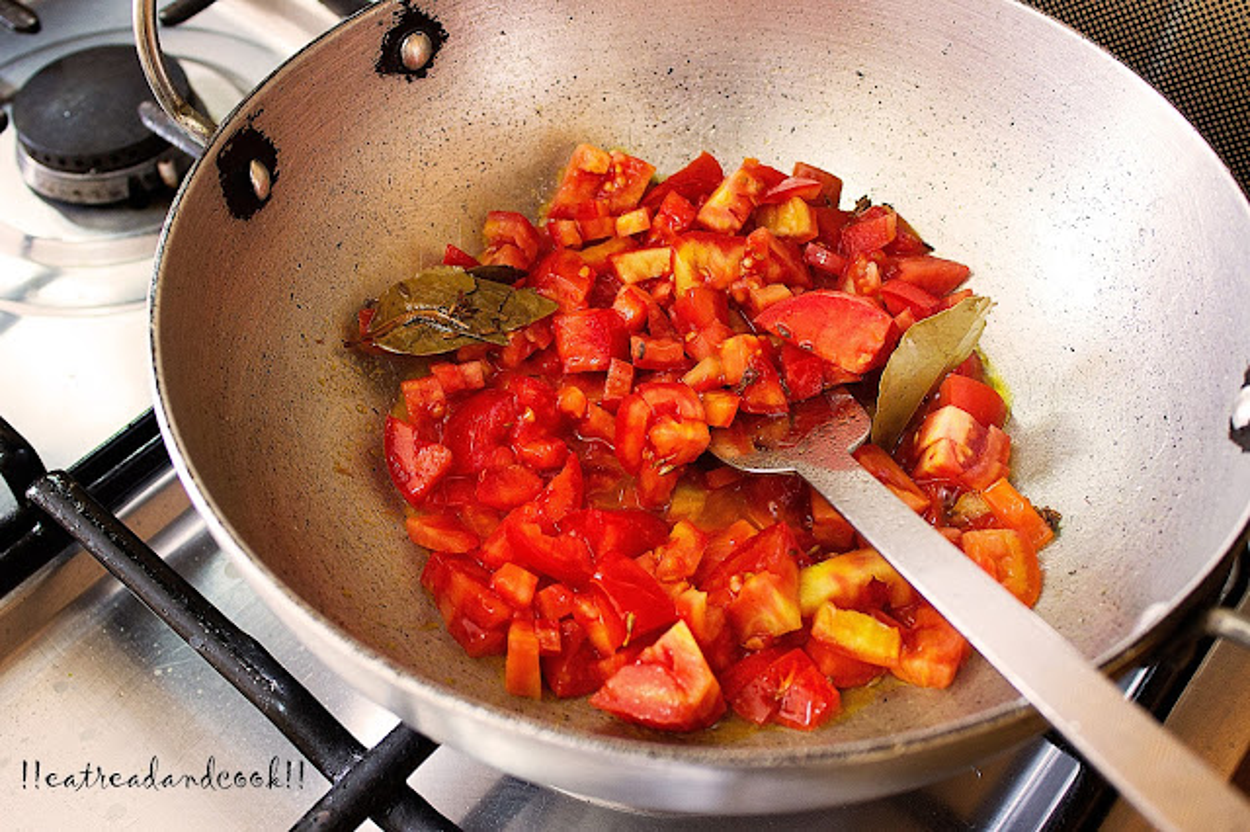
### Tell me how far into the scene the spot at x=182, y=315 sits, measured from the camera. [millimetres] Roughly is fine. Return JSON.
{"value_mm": 358}

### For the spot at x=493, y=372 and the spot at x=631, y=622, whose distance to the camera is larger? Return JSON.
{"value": "spot at x=493, y=372"}

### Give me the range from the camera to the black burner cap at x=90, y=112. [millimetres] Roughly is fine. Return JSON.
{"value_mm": 471}

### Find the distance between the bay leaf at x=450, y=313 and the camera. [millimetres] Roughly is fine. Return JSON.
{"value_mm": 410}

